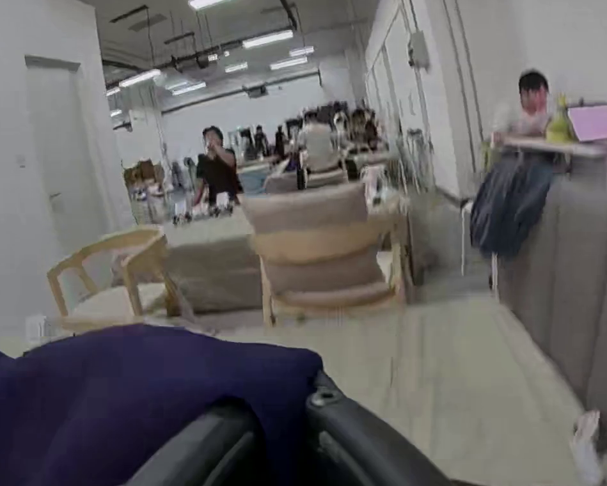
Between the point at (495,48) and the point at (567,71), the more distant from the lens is the point at (495,48).
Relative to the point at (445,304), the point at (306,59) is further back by 593.5 cm.
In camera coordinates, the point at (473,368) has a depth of 70.4 cm.
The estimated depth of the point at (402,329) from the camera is 93.1 cm.
